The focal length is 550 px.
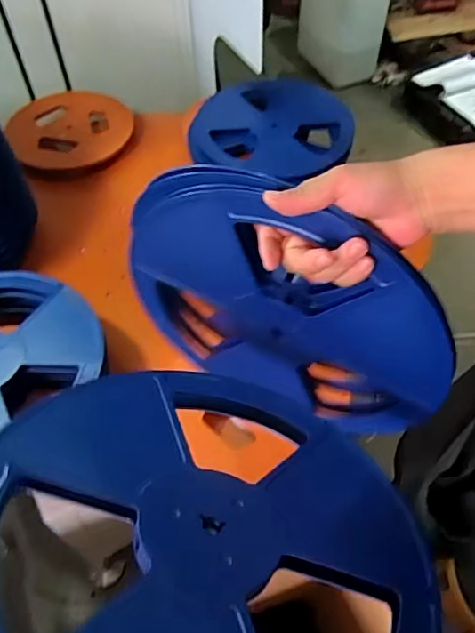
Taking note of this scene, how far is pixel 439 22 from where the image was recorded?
1945mm

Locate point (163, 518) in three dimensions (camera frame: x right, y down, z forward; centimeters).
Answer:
(-4.9, 13.5, 36.7)

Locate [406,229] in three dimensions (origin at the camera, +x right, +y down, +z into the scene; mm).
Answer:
(125, -64, 403)

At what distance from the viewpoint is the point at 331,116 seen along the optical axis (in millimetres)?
1076

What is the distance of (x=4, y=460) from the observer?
1.202 feet

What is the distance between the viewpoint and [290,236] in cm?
42.9

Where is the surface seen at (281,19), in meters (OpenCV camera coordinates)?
(0.172, -1.155, 2.157)

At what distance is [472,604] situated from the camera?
371 millimetres

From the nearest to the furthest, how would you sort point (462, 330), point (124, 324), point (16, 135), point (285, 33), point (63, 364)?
point (63, 364) < point (124, 324) < point (16, 135) < point (462, 330) < point (285, 33)

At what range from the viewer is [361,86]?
2.000 meters

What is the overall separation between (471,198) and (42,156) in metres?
0.930

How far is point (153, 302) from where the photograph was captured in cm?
60.7

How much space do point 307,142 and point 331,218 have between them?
0.734 meters

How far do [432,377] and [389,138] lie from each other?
5.076 ft

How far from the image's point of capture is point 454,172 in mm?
385

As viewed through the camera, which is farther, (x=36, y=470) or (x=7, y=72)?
(x=7, y=72)

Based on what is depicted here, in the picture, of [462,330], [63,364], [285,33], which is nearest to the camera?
[63,364]

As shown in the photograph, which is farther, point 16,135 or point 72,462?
point 16,135

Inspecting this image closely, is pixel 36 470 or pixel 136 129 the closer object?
pixel 36 470

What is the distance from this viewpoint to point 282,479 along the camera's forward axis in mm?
420

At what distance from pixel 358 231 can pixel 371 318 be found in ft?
0.295

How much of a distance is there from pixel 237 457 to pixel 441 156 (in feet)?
1.683

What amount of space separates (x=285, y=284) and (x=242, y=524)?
8.31 inches
